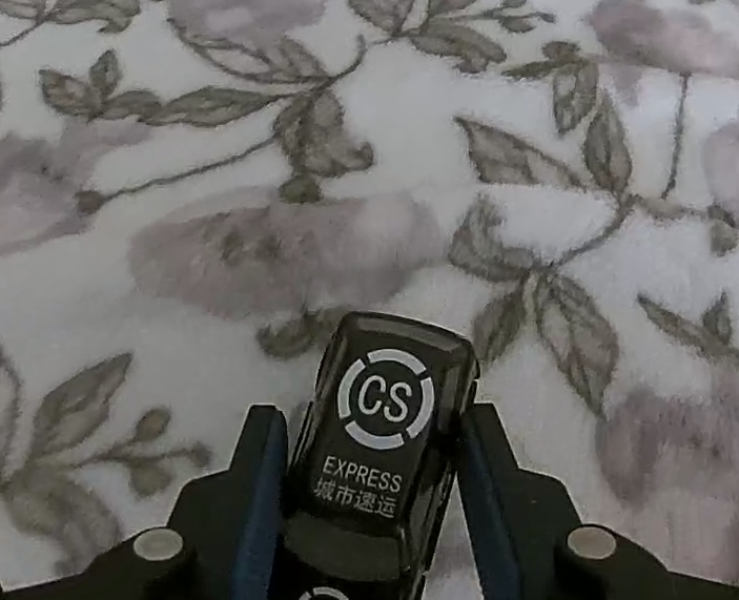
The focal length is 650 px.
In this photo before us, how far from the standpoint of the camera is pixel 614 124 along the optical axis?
18.8 cm

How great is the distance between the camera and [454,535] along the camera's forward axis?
147 millimetres

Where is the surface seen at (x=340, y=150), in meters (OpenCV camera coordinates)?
(-0.008, -0.043, 0.182)

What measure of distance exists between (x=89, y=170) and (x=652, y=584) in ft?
0.580

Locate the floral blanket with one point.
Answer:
(180, 126)

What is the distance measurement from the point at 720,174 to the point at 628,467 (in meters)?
0.100

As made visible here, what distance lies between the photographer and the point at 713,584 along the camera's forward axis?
0.075 m

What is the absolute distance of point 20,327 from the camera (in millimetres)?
155

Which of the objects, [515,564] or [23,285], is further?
[23,285]

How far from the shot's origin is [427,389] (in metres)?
0.119

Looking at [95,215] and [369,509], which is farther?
[95,215]

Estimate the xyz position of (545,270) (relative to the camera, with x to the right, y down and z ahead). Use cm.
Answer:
(4.7, -0.8, 16.8)

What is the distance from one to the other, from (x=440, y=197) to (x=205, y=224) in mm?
60

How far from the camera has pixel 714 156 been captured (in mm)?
186

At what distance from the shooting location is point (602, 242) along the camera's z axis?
0.166 m

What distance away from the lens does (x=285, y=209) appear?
0.523 ft

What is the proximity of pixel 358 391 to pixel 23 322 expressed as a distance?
3.82 inches

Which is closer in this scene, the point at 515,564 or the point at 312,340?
the point at 515,564

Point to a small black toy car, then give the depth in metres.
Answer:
(369, 489), 0.113 metres
